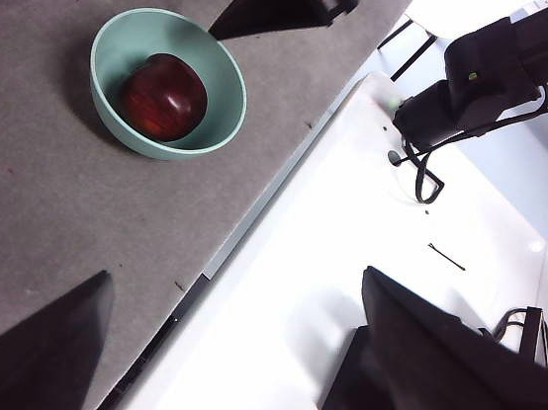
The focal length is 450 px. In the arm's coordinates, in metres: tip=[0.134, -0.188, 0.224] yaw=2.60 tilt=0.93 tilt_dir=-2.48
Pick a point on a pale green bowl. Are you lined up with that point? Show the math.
Pale green bowl: at (137, 34)
Going straight down, the gripper lands at: (99, 355)
Gap right in the image ≈ -0.012 m, after correcting for the viewing angle (in raw pixels, the point is right of the landing spot)
Gap up in the image ≈ 0.231 m
Image right, in the arm's axes = (cos(yaw), sin(yaw)) = (cos(2.60), sin(2.60)) = (-0.857, 0.516)
Image up, in the arm's axes = (-sin(yaw), cos(yaw)) = (-0.516, -0.857)
Move = gap right × image right + gap up × image up = -0.012 × (-0.857, 0.516) + 0.231 × (-0.516, -0.857) = (-0.109, -0.204) m
Target = tip + move = (0.134, -0.188) + (-0.109, -0.204) = (0.025, -0.392) m
Distance to move = √((-0.109)² + (-0.204)²) = 0.231 m
Lined up (within 0.02 m)? 0.231 ≥ 0.02, so no
